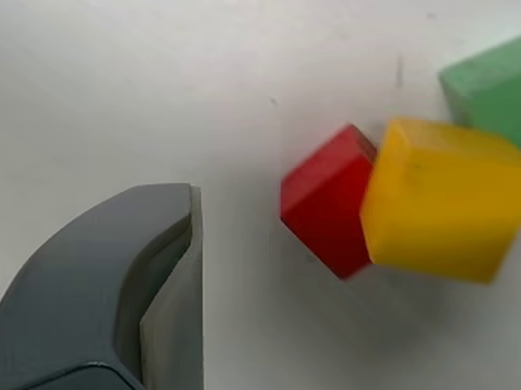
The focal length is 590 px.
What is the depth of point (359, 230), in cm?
22.7
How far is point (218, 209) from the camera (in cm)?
27.4
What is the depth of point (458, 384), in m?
0.301
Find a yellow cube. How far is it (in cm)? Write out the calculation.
Location: (449, 195)
Edges: (434, 274), (465, 129)
Size in pixels = sqrt((465 - 434)^2 + (274 - 129)^2) = 148 px
True size: about 5.0 cm
Distance from the camera = focal length * true size / size in pixels = 590 * 5.0 / 148 = 19.9 cm
